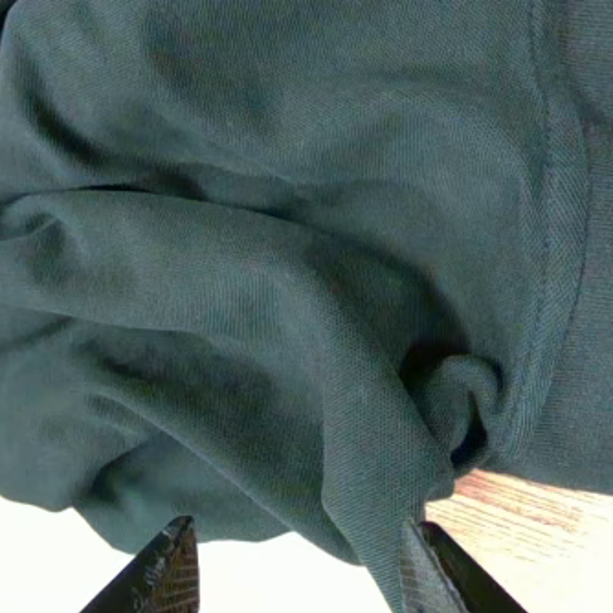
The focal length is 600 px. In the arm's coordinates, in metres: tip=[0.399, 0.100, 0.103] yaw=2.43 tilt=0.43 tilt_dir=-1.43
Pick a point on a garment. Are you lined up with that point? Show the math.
Garment: pixel (243, 263)
Going straight down, the gripper lands at: (398, 422)
Error right in the picture ≈ -0.058 m
Error up in the picture ≈ 0.041 m
Picture right, in the arm's axes = (cos(yaw), sin(yaw)) = (cos(2.43), sin(2.43)) = (-0.757, 0.653)
Picture up, in the arm's axes = (-sin(yaw), cos(yaw)) = (-0.653, -0.757)
Move = error right * picture right + error up * picture up = -0.058 * (-0.757, 0.653) + 0.041 * (-0.653, -0.757) = (0.017, -0.069) m
New position = tip + move = (0.399, 0.100) + (0.017, -0.069) = (0.416, 0.031) m
Distance to move = sqrt(0.017^2 + (-0.069)^2) = 0.071 m
Lined up (within 0.02 m)? 0.071 >= 0.02, so no
